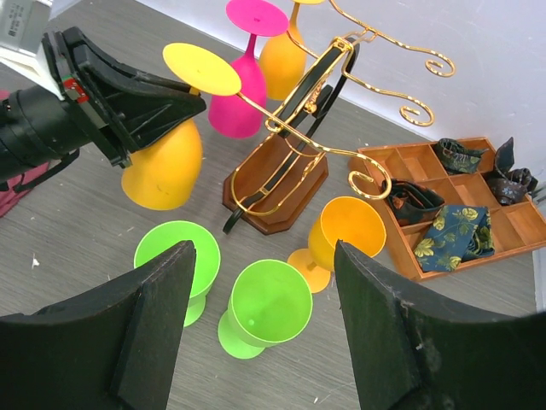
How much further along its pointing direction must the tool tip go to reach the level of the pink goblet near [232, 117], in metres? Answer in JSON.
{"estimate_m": 0.314}
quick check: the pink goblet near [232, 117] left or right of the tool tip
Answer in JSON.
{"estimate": "left"}
